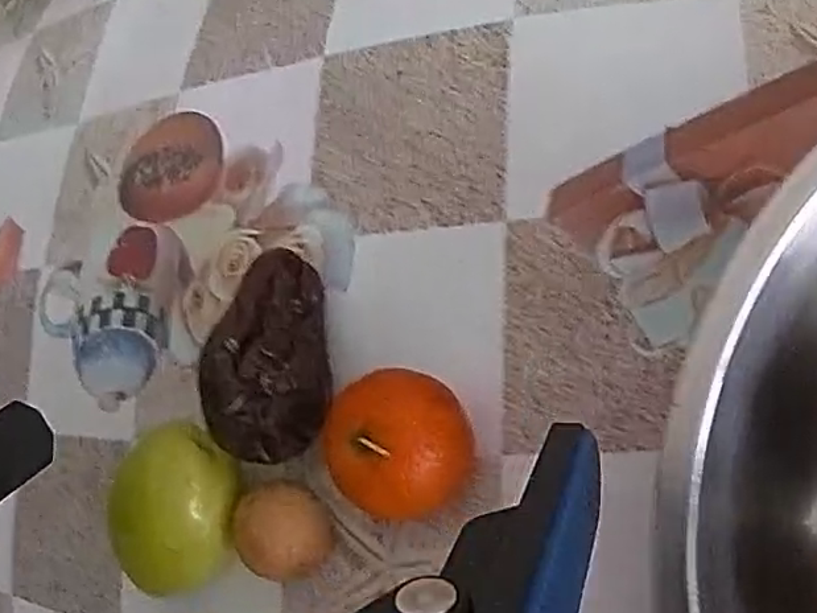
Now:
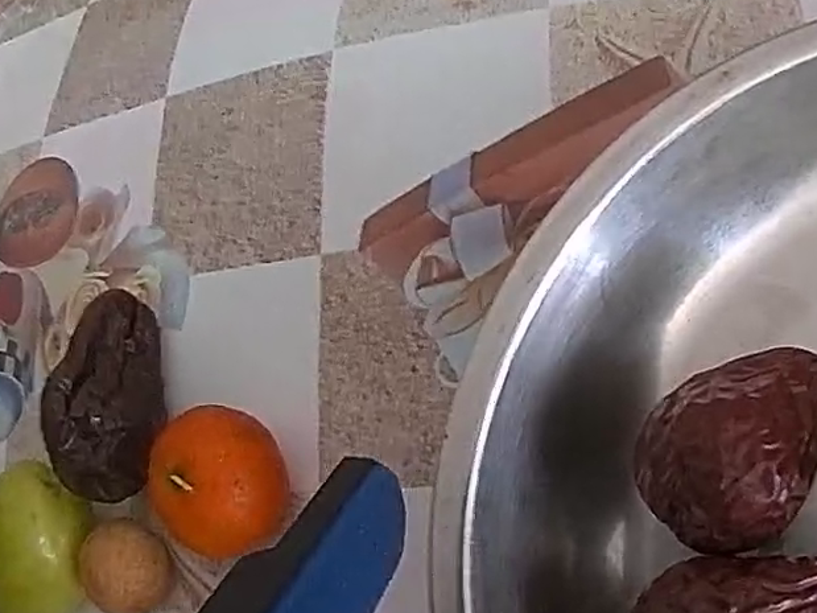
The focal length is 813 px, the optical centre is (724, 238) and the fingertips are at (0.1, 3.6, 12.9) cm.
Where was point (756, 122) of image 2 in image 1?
out of view
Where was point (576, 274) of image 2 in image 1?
[797, 251]
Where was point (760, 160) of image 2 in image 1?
out of view
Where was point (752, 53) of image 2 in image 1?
out of view
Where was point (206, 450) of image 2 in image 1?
[397, 414]
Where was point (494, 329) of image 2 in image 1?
[723, 300]
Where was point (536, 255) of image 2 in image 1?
[764, 232]
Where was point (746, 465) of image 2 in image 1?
out of view
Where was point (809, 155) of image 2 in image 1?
out of view
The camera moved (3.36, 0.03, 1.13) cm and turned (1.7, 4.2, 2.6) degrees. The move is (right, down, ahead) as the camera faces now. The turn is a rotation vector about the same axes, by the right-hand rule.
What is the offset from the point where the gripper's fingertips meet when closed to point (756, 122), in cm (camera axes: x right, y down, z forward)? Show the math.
Same point in image 1: out of view, so can't triangulate
Depth ≈ 17.6 cm
Right of the camera = (x − centre x) × depth ÷ focal length = (756 − 724) × 17.6 ÷ 813 = 0.7 cm
Down from the camera = (y − centre y) × depth ÷ focal length = (122 − 238) × 17.6 ÷ 813 = -2.5 cm
From the fingertips = (right, down, depth) − fingertips = (0.7, -2.5, 17.6) − (0.1, 3.6, 12.9) = (0.6, -6.1, 4.7) cm
Between the fingers? no
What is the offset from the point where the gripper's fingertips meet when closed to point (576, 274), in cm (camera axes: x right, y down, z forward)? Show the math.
Same point in image 1: (797, 251)
Lens distortion: small
With the camera's turn undone = (797, 251) rotated by (-1.7, -4.2, -2.6) degrees = (738, 273)
Shift in x = 738 − 576 = 162 px
Pixels from centre = 738 − 724 = 14 px
Depth = (focal length × move right − pixels from centre × move ahead) ÷ shift = (813 × 3.36 − 14 × 1.13) ÷ 162 = (2731.68 − 15.82) ÷ 162 = 2715.86 ÷ 162 = 16.8 cm
Right of the camera = (x − centre x) × depth ÷ focal length = (576 − 724) × 16.8 ÷ 813 = -3.1 cm
Down from the camera = (y − centre y) × depth ÷ focal length = (274 − 238) × 16.8 ÷ 813 = 0.7 cm
From the fingertips = (right, down, depth) − fingertips = (-3.1, 0.7, 16.8) − (0.1, 3.6, 12.9) = (-3.2, -2.9, 3.9) cm
Between the fingers? no
